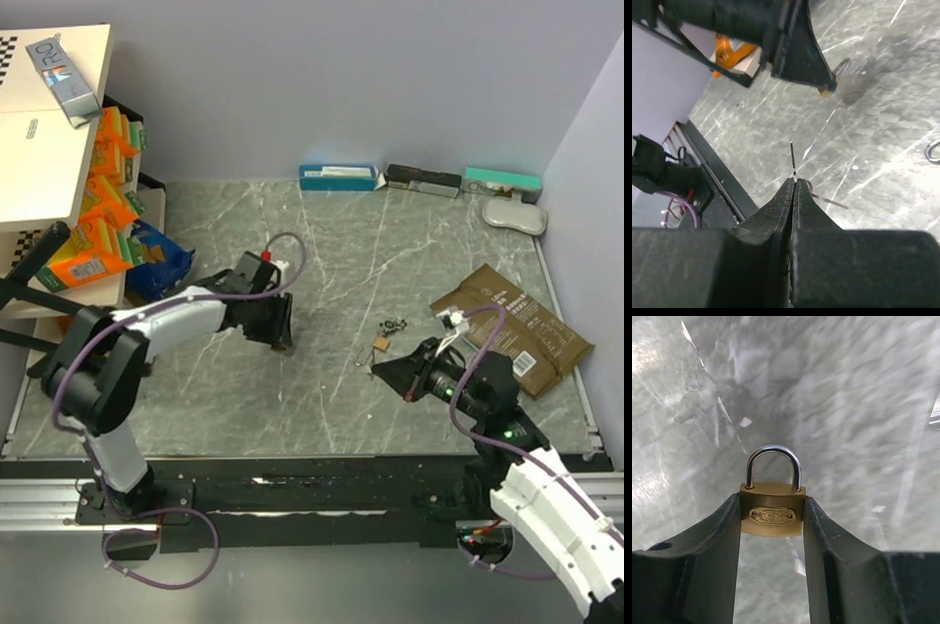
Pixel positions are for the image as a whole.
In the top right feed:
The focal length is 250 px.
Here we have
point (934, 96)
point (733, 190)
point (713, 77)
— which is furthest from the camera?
point (713, 77)

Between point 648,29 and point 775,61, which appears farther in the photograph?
point 648,29

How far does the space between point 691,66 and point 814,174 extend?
0.581 meters

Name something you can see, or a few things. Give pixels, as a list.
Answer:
- key (793, 159)

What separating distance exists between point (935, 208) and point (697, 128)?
1.971 feet

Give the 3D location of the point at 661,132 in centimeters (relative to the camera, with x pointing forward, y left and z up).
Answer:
(78.8, 37.4, 6.7)

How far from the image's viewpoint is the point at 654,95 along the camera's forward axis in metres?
0.732

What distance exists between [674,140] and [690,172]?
0.796 feet

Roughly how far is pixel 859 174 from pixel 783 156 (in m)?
0.142

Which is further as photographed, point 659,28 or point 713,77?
point 713,77

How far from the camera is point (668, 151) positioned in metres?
0.741

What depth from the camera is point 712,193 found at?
502 mm

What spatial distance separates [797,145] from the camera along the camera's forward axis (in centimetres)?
39.1

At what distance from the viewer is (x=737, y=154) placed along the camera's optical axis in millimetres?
499

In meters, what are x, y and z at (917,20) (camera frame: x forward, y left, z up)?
(0.320, -0.175, 0.178)

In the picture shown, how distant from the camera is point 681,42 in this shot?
552 millimetres

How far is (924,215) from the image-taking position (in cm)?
23.2

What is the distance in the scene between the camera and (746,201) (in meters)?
0.430
